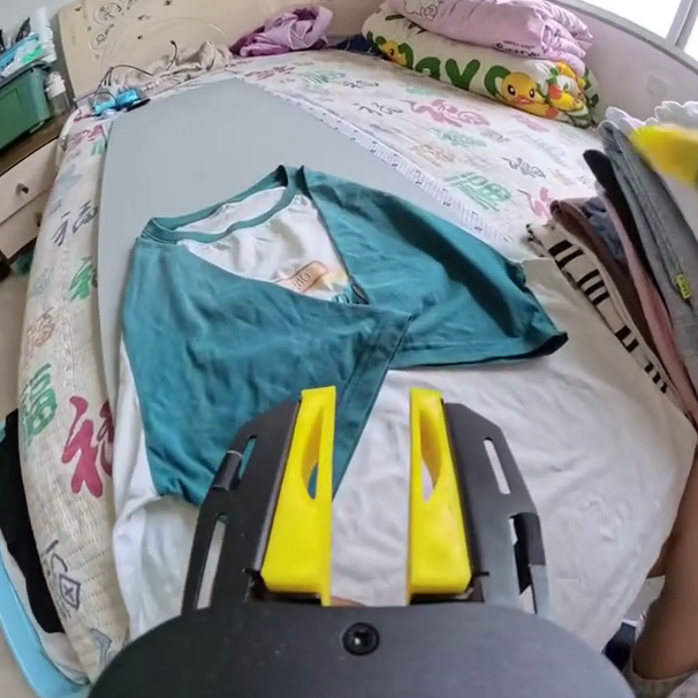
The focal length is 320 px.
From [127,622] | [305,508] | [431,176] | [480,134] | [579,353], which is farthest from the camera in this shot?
[480,134]

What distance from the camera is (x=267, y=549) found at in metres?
0.06

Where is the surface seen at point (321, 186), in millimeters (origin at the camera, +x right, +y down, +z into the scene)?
(-36, -210, 390)

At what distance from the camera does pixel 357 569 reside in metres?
0.18

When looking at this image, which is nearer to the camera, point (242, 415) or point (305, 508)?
point (305, 508)

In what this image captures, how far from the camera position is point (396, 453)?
0.22 metres

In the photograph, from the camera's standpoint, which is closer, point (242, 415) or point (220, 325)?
point (242, 415)

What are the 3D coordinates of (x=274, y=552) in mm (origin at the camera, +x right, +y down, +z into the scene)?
(-17, 45, 62)

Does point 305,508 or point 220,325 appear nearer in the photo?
point 305,508

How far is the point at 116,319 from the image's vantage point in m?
0.29

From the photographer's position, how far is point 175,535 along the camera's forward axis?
18.3 cm

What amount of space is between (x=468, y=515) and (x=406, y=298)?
24.0 cm

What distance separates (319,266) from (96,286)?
292 millimetres

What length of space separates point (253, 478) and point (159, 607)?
197mm

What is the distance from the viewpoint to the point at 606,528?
18.5 centimetres

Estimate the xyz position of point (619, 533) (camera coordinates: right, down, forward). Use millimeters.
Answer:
(228, 150, 181)

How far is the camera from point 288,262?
0.32 m

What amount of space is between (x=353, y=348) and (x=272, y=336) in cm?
7.0

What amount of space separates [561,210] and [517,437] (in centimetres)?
35.3

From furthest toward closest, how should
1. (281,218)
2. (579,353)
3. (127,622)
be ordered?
(281,218) > (579,353) > (127,622)

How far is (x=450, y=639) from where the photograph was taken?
0.04 meters

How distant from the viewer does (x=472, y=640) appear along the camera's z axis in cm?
3.7

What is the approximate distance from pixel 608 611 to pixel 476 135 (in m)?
0.82
